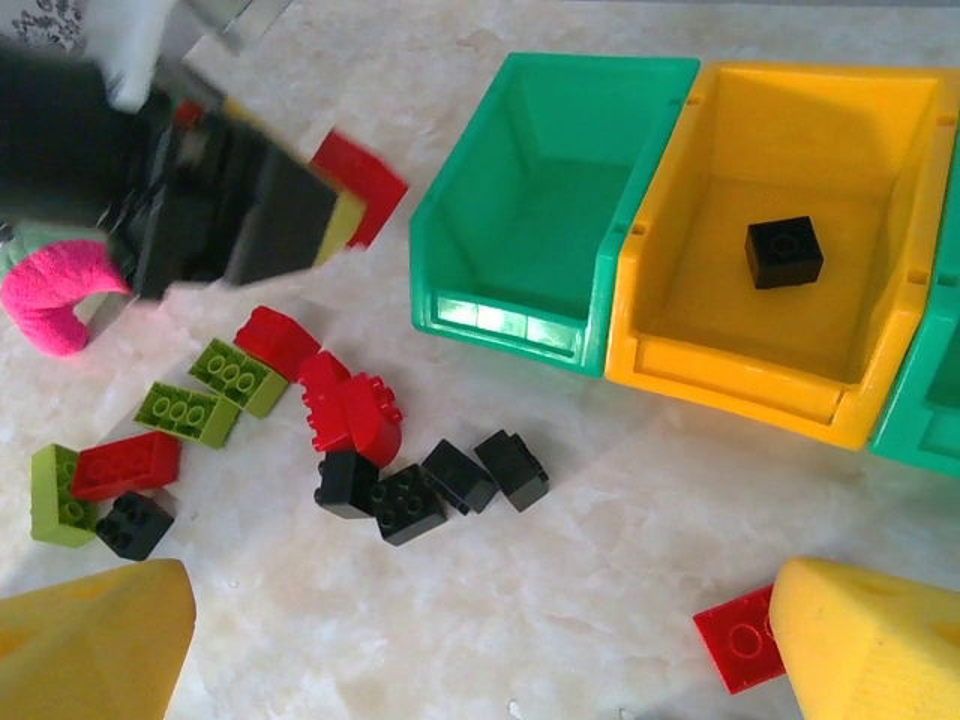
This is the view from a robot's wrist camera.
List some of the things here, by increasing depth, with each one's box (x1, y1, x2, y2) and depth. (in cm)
- green plastic bin: [870, 135, 960, 477]; 24.2 cm
- black toy brick: [476, 430, 549, 512]; 29.6 cm
- black toy brick: [423, 440, 496, 514]; 30.5 cm
- black toy brick: [746, 216, 824, 290]; 31.4 cm
- black toy brick: [370, 465, 446, 546]; 31.5 cm
- yellow plastic bin: [606, 63, 960, 448]; 32.0 cm
- black toy brick: [314, 452, 380, 519]; 32.0 cm
- black toy brick: [94, 492, 174, 561]; 35.9 cm
- green toy brick: [32, 444, 98, 548]; 36.5 cm
- green toy brick: [189, 339, 288, 418]; 39.8 cm
- green toy brick: [134, 382, 240, 448]; 39.9 cm
- green plastic bin: [411, 54, 699, 376]; 40.2 cm
- pink fuzzy object: [0, 238, 129, 356]; 43.3 cm

